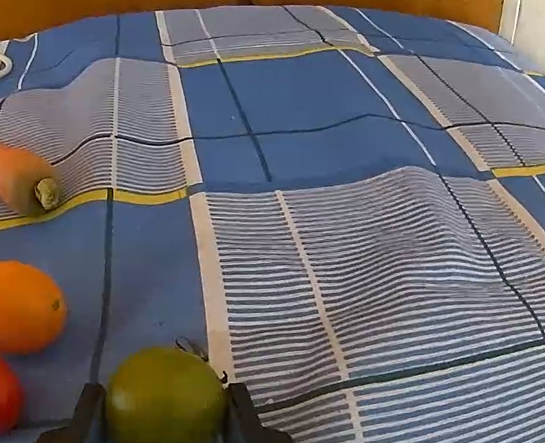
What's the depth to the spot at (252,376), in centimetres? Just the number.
12.7
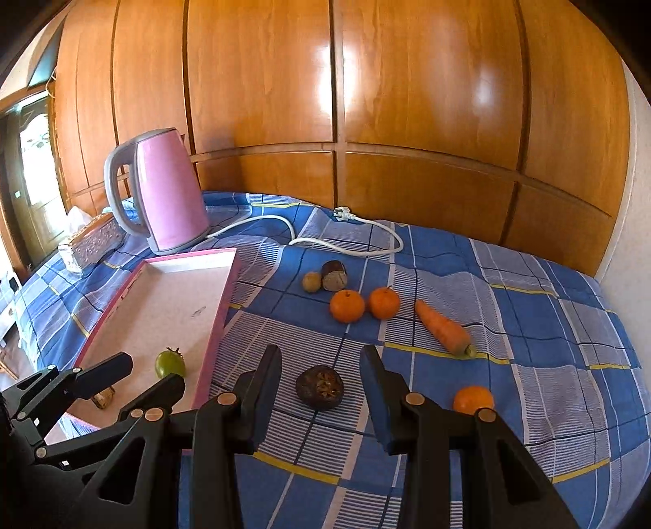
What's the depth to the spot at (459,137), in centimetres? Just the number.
36.1
